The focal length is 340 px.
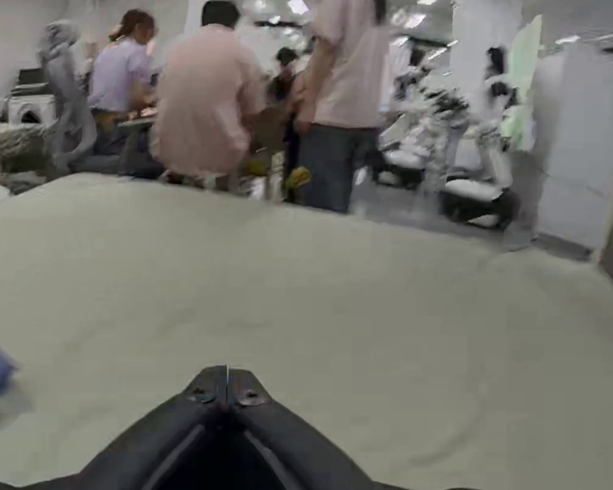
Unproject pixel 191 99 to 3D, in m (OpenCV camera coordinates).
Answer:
(-0.436, -0.572, 1.213)

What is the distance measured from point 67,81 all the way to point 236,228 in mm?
1186

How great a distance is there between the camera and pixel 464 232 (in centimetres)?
264.1

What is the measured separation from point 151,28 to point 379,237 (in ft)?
5.350

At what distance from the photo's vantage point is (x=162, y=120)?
1.256 m

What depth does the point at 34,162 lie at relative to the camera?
5.551 feet

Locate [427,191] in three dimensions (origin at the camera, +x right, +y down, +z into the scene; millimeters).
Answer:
(1362, -565, 3701)

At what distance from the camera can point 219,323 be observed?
504 millimetres

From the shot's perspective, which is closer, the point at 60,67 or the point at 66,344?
the point at 66,344

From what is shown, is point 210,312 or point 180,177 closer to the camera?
point 210,312

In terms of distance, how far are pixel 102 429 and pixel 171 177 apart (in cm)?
129.0

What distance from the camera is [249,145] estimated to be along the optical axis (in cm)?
146.5

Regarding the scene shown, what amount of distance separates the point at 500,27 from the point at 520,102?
324.7 cm

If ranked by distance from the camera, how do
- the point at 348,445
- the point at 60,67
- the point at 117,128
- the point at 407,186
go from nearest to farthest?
the point at 348,445 → the point at 60,67 → the point at 117,128 → the point at 407,186

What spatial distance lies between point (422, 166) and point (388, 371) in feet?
11.420

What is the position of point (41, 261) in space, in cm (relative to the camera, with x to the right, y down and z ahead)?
(-51.0, 4.3, 53.5)

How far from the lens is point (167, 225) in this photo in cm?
80.1

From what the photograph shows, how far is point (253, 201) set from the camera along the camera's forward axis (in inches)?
41.99

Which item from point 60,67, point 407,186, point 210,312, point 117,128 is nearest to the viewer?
point 210,312

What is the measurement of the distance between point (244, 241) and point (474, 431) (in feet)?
1.982

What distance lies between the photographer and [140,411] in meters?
0.327

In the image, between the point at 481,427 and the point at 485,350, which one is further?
the point at 485,350

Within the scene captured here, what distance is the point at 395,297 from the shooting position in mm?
663
